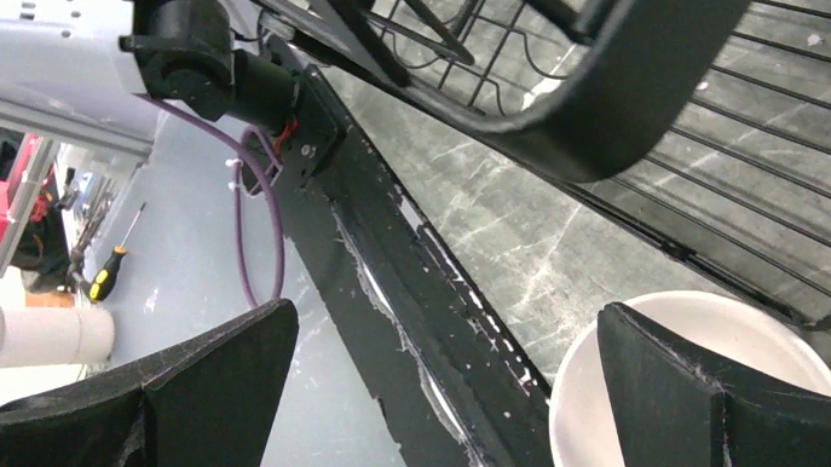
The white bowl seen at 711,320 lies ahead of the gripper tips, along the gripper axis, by 33 mm.
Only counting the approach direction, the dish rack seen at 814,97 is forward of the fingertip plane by 133 mm.
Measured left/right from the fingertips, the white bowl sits 106 mm to the right.
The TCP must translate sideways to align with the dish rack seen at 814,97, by 171 mm to the right.
